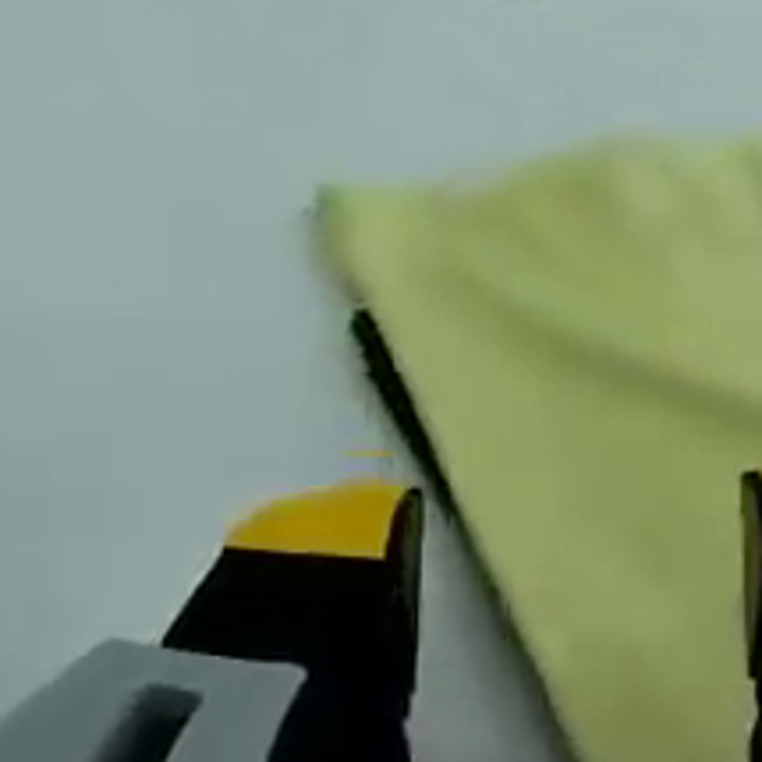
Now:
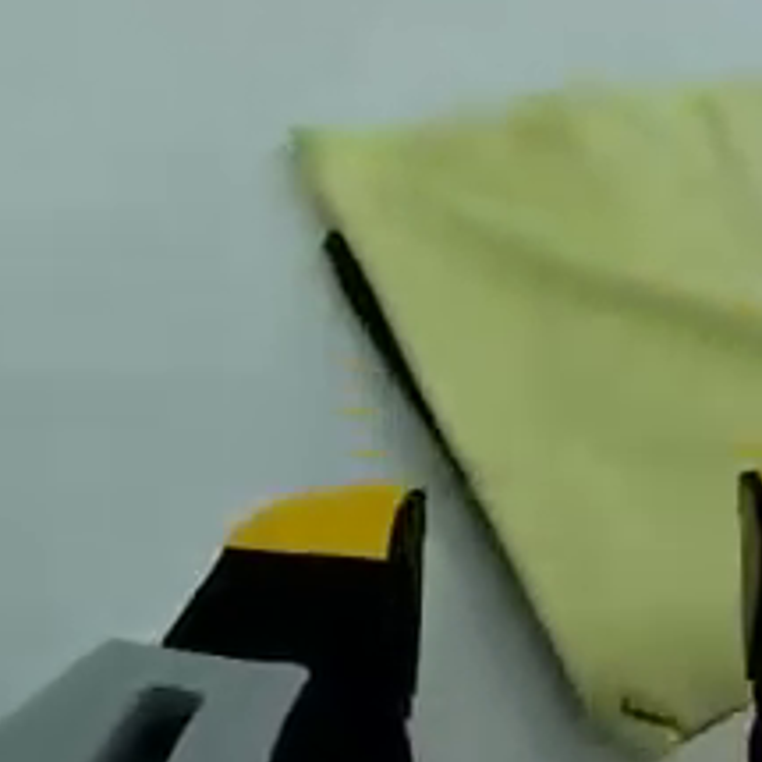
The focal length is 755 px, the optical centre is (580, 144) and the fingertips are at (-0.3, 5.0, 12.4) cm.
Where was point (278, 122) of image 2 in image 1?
[301, 169]
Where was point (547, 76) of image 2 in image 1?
[586, 118]
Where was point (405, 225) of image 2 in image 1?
[436, 296]
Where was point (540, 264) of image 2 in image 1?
[576, 344]
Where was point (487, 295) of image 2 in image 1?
[520, 379]
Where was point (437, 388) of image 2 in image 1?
[464, 482]
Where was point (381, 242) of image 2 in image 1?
[410, 317]
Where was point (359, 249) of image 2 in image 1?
[387, 327]
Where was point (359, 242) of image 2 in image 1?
[387, 318]
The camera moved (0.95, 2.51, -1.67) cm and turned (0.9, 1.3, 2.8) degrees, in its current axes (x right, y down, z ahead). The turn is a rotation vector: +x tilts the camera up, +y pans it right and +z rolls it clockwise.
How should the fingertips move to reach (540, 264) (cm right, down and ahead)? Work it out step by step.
In image 1: (576, 344)
Lens distortion: small
Corrected for the turn = (576, 344) rotated by (-0.9, -1.3, -2.8) degrees = (569, 357)
Parallax in y = 357 − 264 = 93 px
Pixels from centre = 357 − 144 = 213 px
Depth = (focal length × move down − pixels from centre × move ahead) ÷ parallax = (755 × 2.51 − 213 × (-1.67)) ÷ 93 = (1895.05 − (-355.71)) ÷ 93 = 2250.76 ÷ 93 = 24.2 cm
Right of the camera = (x − centre x) × depth ÷ focal length = (540 − 580) × 24.2 ÷ 755 = -1.3 cm
Down from the camera = (y − centre y) × depth ÷ focal length = (264 − 144) × 24.2 ÷ 755 = 3.8 cm
From the fingertips = (right, down, depth) − fingertips = (-1.3, 3.8, 24.2) − (-0.3, 5.0, 12.4) = (-1.0, -1.2, 11.8) cm
Between the fingers? no
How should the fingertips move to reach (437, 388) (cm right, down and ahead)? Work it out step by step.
In image 1: (464, 482)
Lens distortion: too large to triangulate
Depth ≈ 18.4 cm
Right of the camera ≈ -3.7 cm
Down from the camera ≈ 6.2 cm
From the fingertips = (right, down, depth) − fingertips = (-3.7, 6.2, 18.4) − (-0.3, 5.0, 12.4) = (-3.4, 1.2, 6.0) cm
Between the fingers? no
